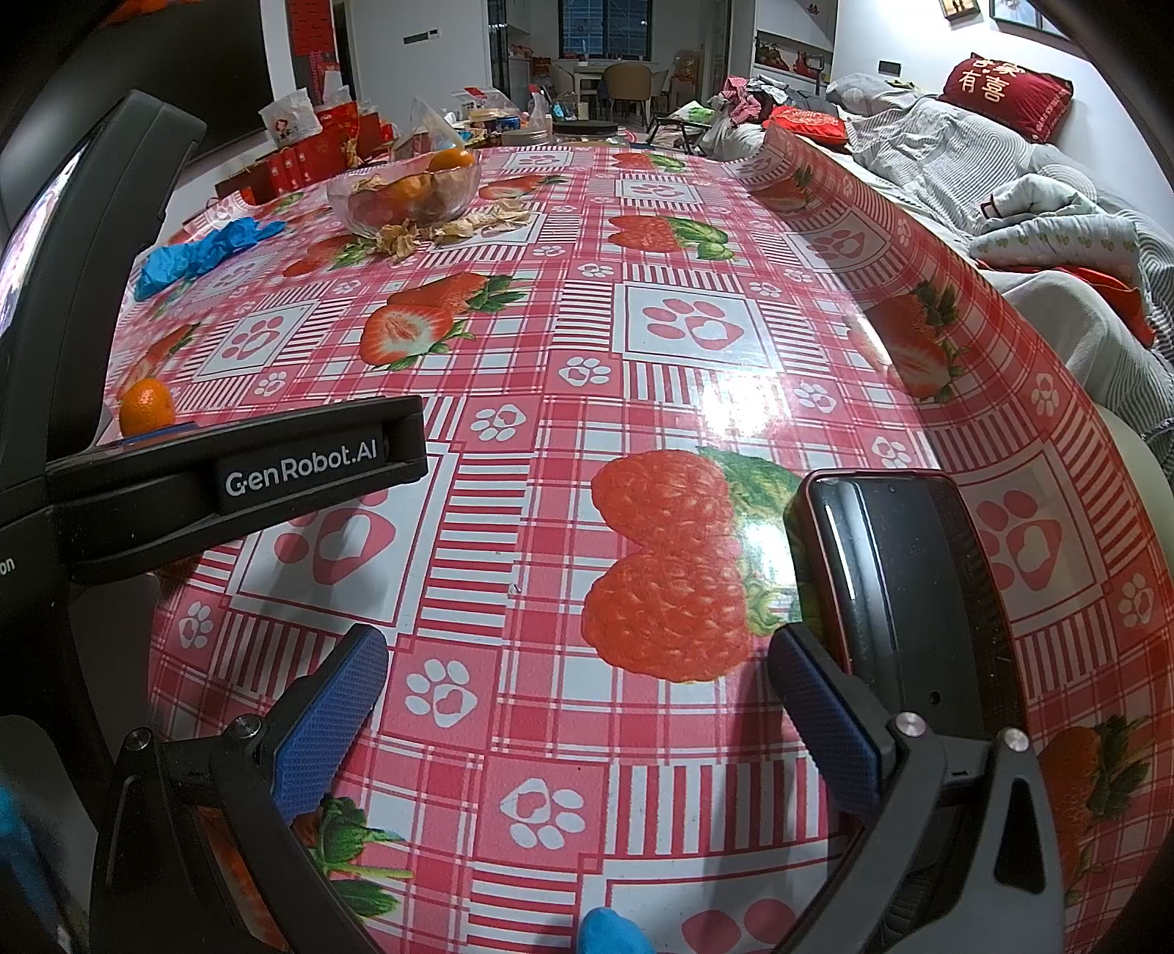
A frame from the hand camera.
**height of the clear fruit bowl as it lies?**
4.9 cm

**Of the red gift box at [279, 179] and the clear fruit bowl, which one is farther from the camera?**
the red gift box

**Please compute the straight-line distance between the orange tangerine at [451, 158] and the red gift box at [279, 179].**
191.3 cm

